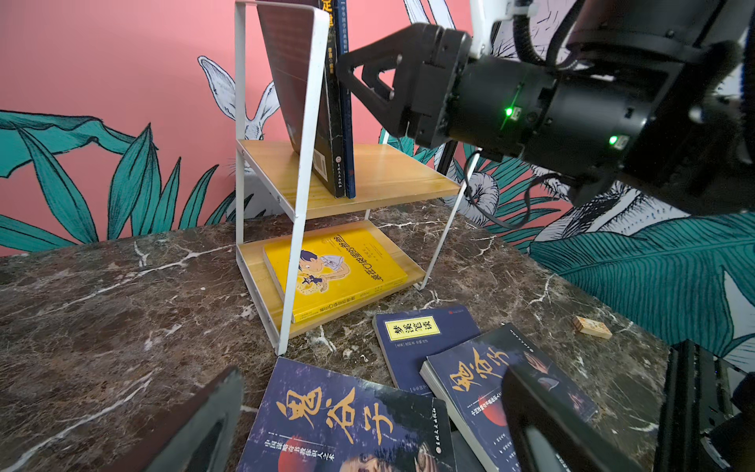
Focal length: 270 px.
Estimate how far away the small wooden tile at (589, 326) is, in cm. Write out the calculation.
True span ≈ 7.3 cm
Edge pixels: (574, 323), (611, 332)
Apparent span = √((611 - 574)² + (332 - 323)²) = 38 px
Distance = focal length × true span / apparent span = 270 × 7.3 / 38 = 51.9 cm
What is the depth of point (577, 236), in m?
0.714
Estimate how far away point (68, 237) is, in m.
0.426
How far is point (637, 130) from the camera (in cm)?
14.7
